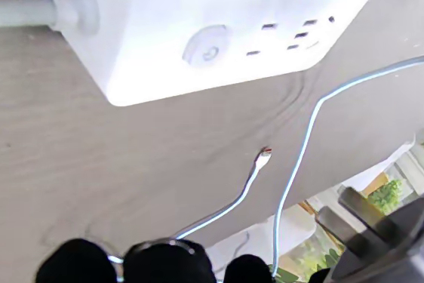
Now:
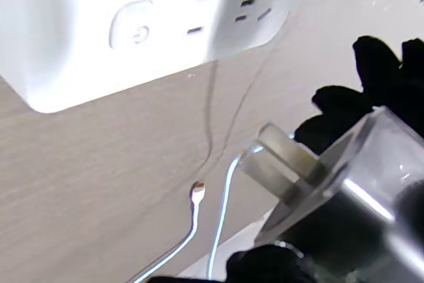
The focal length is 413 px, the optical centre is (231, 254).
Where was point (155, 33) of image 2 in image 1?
[222, 53]
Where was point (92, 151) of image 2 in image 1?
[133, 139]
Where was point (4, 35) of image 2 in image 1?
[99, 39]
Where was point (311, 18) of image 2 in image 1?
[349, 48]
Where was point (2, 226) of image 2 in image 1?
[41, 194]
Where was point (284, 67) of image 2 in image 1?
[315, 88]
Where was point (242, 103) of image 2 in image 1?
[271, 115]
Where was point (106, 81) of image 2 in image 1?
[171, 87]
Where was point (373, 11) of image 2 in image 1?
[404, 49]
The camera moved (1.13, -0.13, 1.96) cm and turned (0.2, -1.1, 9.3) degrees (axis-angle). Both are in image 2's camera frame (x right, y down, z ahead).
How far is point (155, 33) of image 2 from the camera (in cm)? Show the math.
Same point in image 1: (222, 53)
Lens distortion: small
Corrected for the turn = (222, 53) rotated by (-0.2, 1.1, -9.3) degrees = (198, 58)
Shift in x = 198 - 155 = 43 px
Pixels from centre = 198 - 231 = -33 px
Depth = (focal length · move right - pixels from centre · move ahead) / shift = (413 · 1.13 - (-33) · 1.96) / 43 = (466.69 - (-64.68)) / 43 = 531.37 / 43 = 12.4 cm
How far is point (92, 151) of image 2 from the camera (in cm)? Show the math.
Same point in image 1: (133, 139)
Lens distortion: small
Corrected for the turn = (133, 139) rotated by (-0.2, 1.1, -9.3) degrees = (124, 158)
Shift in x = 124 - 92 = 32 px
Pixels from centre = 124 - 231 = -107 px
Depth = (focal length · move right - pixels from centre · move ahead) / shift = (413 · 1.13 - (-107) · 1.96) / 32 = (466.69 - (-209.72)) / 32 = 676.41 / 32 = 21.1 cm
